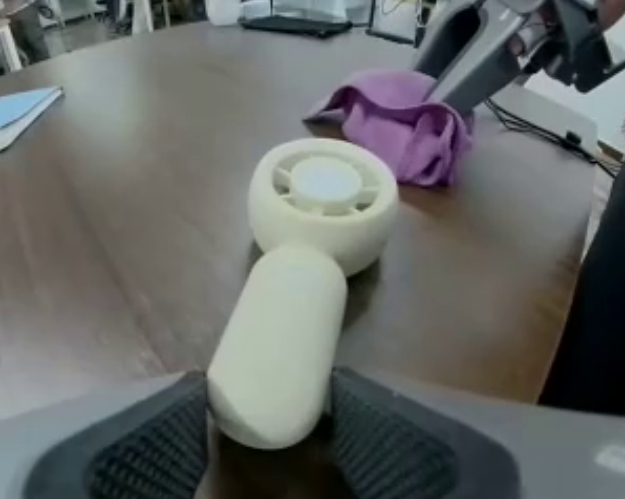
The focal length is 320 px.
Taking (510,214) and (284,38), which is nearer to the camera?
(510,214)

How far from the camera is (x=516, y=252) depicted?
183 millimetres

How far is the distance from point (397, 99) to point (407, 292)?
5.67 inches

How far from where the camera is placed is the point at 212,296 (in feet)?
0.475

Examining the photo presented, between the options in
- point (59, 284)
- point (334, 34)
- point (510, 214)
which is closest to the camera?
point (59, 284)

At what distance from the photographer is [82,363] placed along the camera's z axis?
112 millimetres

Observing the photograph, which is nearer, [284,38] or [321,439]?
[321,439]

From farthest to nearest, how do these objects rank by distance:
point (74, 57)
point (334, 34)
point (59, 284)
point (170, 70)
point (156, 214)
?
point (334, 34) → point (74, 57) → point (170, 70) → point (156, 214) → point (59, 284)

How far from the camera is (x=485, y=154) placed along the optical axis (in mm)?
263

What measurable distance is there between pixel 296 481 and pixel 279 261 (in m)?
0.079

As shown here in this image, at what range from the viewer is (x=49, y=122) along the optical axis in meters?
0.248

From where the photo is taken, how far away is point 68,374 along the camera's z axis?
10.8cm

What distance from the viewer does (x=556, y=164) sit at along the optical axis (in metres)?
0.271

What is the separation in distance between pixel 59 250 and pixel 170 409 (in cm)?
14.0

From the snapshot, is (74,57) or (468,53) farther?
(74,57)

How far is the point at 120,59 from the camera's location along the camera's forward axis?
394 millimetres

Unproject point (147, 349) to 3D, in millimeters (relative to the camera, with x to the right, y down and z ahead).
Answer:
(-69, 44, 122)

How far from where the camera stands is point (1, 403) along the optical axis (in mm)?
91

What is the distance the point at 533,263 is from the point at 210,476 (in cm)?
20.0

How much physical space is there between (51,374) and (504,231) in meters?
0.260

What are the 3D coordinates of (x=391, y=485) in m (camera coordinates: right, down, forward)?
(0.022, 0.061, 0.074)

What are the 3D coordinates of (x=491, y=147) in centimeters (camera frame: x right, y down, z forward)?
(16.9, -9.1, 27.3)

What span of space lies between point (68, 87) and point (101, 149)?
0.222 metres
